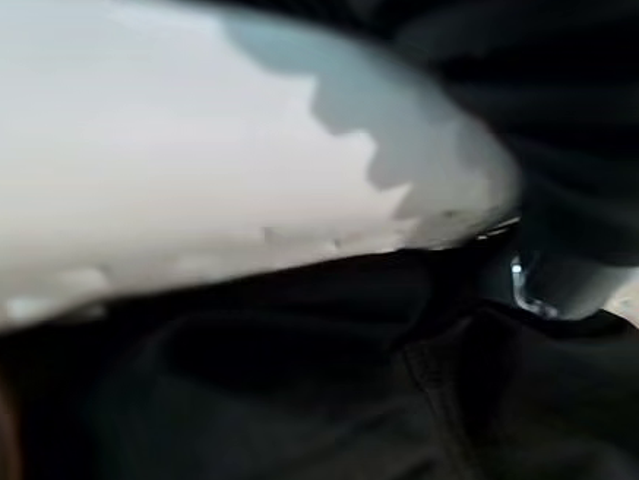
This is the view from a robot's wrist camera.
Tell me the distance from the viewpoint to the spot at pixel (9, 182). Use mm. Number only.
57
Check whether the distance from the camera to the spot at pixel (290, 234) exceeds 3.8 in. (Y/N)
N
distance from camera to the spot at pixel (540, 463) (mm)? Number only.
133
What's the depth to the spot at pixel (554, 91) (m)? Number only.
0.059
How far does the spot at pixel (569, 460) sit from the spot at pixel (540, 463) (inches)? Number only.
0.4
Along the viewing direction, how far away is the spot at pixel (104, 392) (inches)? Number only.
4.2
